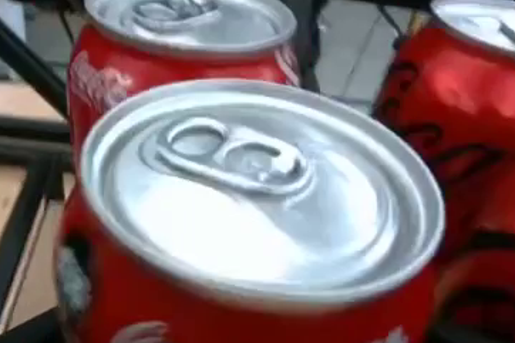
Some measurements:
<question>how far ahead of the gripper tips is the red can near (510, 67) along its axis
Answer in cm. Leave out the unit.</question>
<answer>3.2</answer>
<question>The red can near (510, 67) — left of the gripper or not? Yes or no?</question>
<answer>no</answer>
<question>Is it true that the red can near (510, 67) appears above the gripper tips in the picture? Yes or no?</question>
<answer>yes</answer>
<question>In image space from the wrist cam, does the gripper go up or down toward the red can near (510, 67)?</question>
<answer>up</answer>
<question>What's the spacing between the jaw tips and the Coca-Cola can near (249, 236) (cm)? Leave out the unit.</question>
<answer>4.8</answer>
